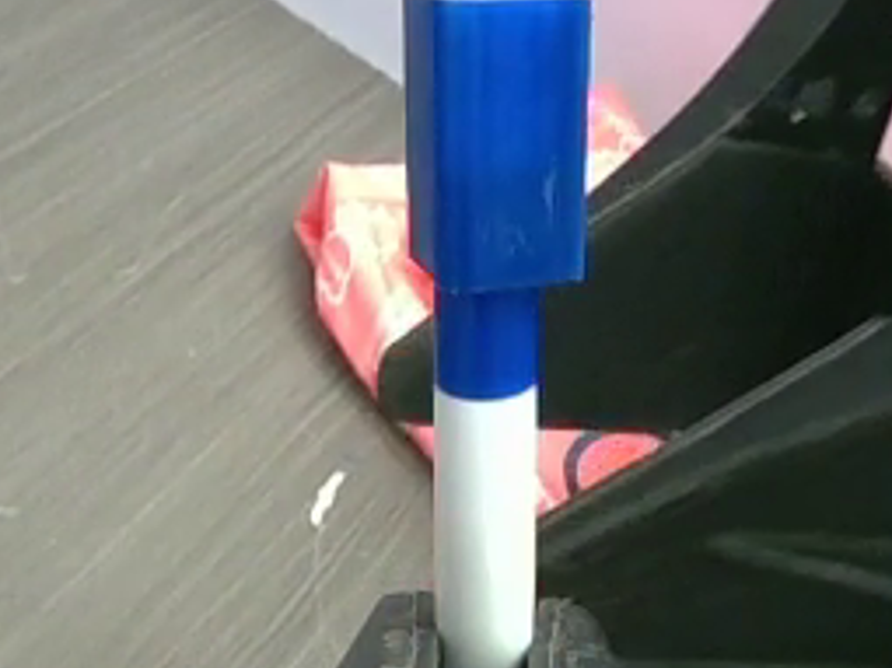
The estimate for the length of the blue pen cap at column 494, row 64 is 2 cm.
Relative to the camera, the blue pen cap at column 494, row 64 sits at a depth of 10 cm.
